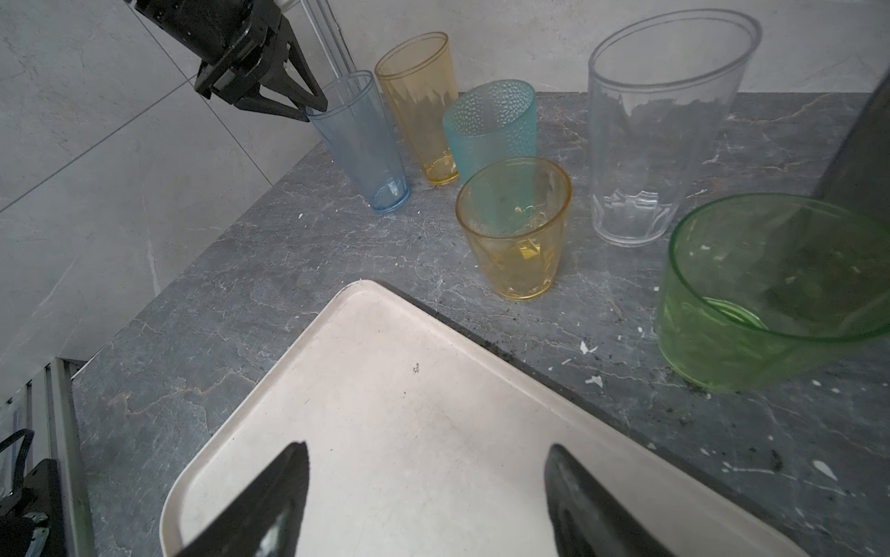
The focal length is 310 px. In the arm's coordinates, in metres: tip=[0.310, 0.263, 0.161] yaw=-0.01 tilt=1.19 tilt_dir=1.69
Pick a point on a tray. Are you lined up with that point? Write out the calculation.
Tray: at (428, 426)
Where the gripper would land if it went straight down: (492, 510)
Gap right in the image ≈ -0.043 m
Gap up in the image ≈ 0.053 m
Image right, in the arm's axes = (cos(yaw), sin(yaw)) = (cos(-0.01), sin(-0.01)) = (1.000, -0.010)
Image up, in the arm's axes = (-sin(yaw), cos(yaw)) = (0.010, 1.000)
Move = gap right × image right + gap up × image up = -0.043 × (1.000, -0.010) + 0.053 × (0.010, 1.000) = (-0.042, 0.053) m
Target = tip + move = (0.310, 0.263) + (-0.042, 0.053) = (0.268, 0.316) m
Length of the move = √((-0.042)² + 0.053²) = 0.068 m
Lined up (within 0.02 m)? 0.068 ≥ 0.02, so no
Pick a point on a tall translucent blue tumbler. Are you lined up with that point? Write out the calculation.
Tall translucent blue tumbler: at (353, 128)
Where the gripper would land if it went straight down: (492, 510)
Gap right in the image ≈ -0.086 m
Gap up in the image ≈ 0.313 m
Image right, in the arm's axes = (cos(yaw), sin(yaw)) = (cos(-0.01), sin(-0.01)) = (1.000, -0.010)
Image up, in the arm's axes = (-sin(yaw), cos(yaw)) = (0.010, 1.000)
Move = gap right × image right + gap up × image up = -0.086 × (1.000, -0.010) + 0.313 × (0.010, 1.000) = (-0.083, 0.314) m
Target = tip + move = (0.310, 0.263) + (-0.083, 0.314) = (0.227, 0.577) m
Length of the move = √((-0.083)² + 0.314²) = 0.325 m
Lined up (within 0.02 m)? 0.325 ≥ 0.02, so no
